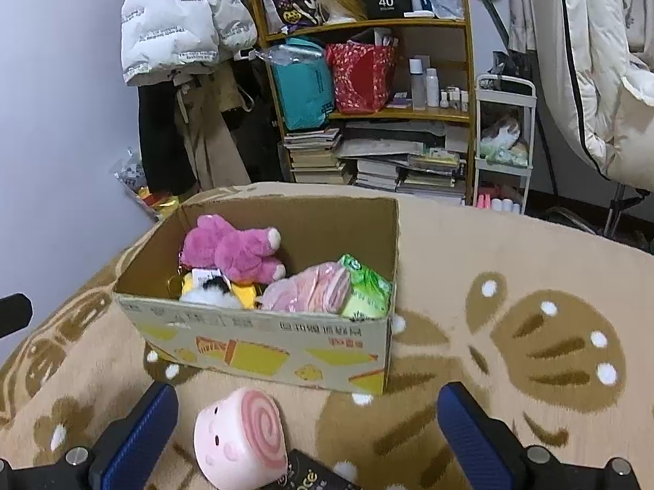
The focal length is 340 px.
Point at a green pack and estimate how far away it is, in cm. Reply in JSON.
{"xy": [366, 286], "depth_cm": 27.2}
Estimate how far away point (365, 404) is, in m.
0.279
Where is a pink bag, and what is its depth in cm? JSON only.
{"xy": [309, 286], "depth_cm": 24.5}
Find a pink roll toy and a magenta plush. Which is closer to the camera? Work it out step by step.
Pink roll toy: at (239, 439), depth ≈ 20.8 cm
Magenta plush: at (235, 249), depth ≈ 33.1 cm
Comparison: 20.8 < 33.1
Closer to the camera: pink roll toy
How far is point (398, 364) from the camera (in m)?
0.300
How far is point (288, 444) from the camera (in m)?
0.263
